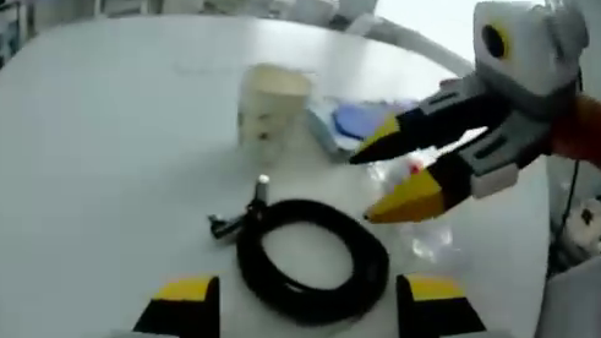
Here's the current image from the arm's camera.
How far into the scene is the paper cup @ (273, 110), counting from the camera (cm)? Return JSON.
Answer:
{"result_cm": 20.4}
Quick check: width of the paper cup @ (273, 110) (cm)? Return JSON.
Answer:
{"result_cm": 5.3}
